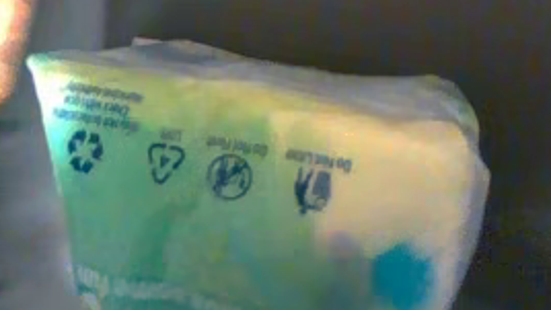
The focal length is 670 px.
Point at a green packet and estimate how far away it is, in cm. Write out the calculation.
Pixel: (249, 249)
Edge pixels: (70, 257), (469, 257)
Size in the image = 469 − 70 = 399 px
Physical size ≈ 4.1 cm
Depth = focal length × physical size / size in the image = 670 × 4.1 / 399 = 6.9 cm
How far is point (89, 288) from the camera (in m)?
0.070
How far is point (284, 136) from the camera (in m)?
0.064
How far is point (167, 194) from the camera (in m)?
0.067
